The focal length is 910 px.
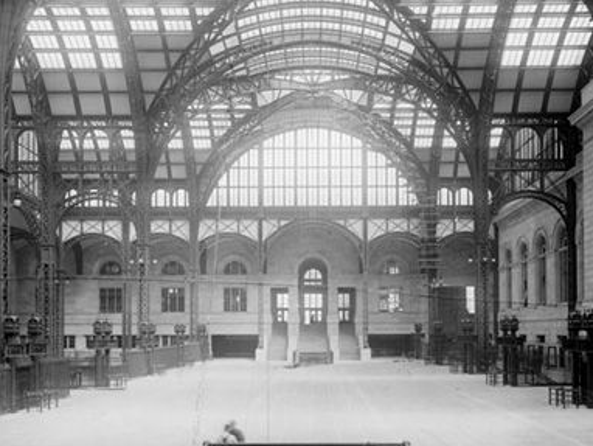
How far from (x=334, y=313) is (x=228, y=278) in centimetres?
758

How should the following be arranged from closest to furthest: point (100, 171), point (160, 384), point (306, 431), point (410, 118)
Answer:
1. point (306, 431)
2. point (160, 384)
3. point (100, 171)
4. point (410, 118)

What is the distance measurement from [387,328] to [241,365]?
1397 centimetres

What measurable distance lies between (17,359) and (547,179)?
3110 centimetres

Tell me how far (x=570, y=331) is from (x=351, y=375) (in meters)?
16.6

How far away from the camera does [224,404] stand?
27.7 meters

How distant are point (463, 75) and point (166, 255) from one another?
26.9m

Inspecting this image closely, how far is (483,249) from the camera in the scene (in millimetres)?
42057

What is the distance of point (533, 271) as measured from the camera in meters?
52.4

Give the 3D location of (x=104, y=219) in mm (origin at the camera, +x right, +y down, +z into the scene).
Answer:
(-12674, -200, 60321)

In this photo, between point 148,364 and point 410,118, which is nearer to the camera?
point 148,364

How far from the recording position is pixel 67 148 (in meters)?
56.9

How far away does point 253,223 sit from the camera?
6146 centimetres

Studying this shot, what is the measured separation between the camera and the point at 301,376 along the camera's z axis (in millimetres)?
41216

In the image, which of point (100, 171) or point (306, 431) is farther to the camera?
point (100, 171)

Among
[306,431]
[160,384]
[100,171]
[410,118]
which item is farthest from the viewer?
[410,118]

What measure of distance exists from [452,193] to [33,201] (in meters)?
28.3

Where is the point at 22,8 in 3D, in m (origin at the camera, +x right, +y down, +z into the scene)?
(-7.40, -5.79, 24.78)

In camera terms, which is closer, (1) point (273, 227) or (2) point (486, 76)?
(2) point (486, 76)

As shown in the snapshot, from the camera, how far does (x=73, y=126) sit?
1744 inches

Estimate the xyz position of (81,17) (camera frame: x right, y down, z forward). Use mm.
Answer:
(-9823, -9368, 41829)

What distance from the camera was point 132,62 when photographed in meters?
40.6

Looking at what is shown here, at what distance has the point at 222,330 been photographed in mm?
62102
